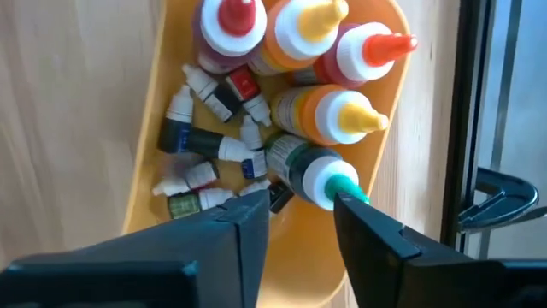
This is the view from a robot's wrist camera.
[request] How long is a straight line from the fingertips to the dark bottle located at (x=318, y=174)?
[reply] 3.2 cm
